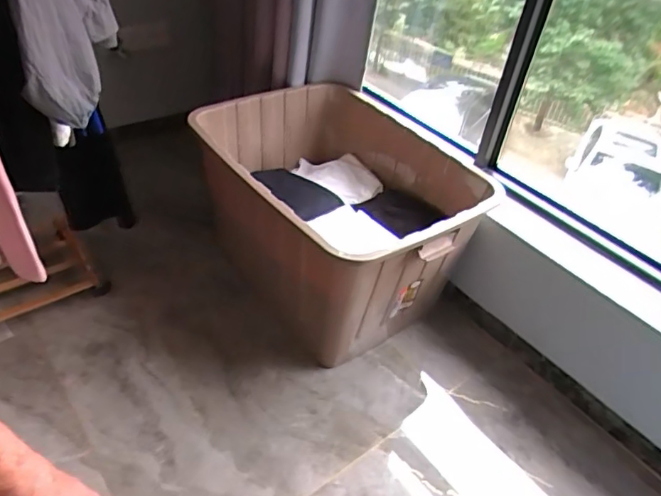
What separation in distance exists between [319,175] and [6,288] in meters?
0.938

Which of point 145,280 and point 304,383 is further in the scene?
point 145,280

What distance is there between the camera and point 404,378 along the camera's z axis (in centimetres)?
145.3

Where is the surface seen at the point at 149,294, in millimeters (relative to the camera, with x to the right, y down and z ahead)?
(-519, 134, 1524)

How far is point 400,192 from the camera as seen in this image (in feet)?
5.140

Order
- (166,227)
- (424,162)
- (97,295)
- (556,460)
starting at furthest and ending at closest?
(166,227) → (424,162) → (97,295) → (556,460)

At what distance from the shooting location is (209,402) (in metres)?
1.311

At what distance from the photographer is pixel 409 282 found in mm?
1310

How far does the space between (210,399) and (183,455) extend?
5.86 inches

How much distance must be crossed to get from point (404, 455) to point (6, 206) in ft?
3.397

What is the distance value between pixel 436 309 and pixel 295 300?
0.416 m

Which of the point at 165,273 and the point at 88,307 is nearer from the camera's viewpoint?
the point at 88,307

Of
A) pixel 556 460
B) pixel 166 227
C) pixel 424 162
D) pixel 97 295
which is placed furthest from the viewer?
pixel 166 227

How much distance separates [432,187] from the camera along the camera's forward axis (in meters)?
1.644

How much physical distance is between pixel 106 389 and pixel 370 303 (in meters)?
0.699

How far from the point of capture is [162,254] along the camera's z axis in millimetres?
1763

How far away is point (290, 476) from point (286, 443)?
0.266 ft

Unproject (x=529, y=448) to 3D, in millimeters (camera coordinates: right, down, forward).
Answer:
(493, 495, 1313)

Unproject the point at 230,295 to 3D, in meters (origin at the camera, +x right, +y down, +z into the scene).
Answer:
(-0.311, 0.149, 1.655)

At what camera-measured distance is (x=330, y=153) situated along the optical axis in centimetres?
175.8

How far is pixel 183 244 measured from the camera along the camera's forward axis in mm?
1805

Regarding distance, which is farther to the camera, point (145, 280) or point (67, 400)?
point (145, 280)

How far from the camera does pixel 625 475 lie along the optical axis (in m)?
1.283
